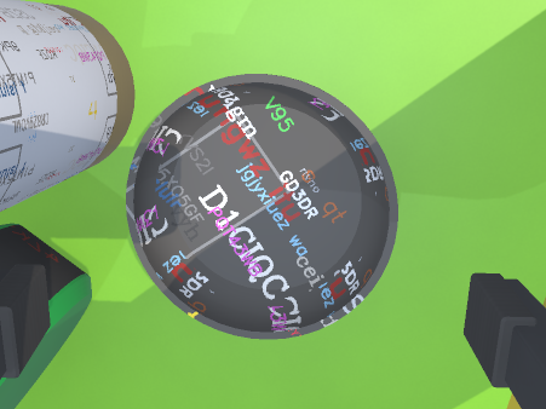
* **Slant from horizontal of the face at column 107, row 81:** 90 degrees
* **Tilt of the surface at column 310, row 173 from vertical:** 90 degrees
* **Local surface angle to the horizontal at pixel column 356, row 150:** 47 degrees
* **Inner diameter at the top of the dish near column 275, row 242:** 7.8 centimetres
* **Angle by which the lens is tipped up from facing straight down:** 18 degrees
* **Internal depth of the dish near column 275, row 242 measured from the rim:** 1.4 centimetres
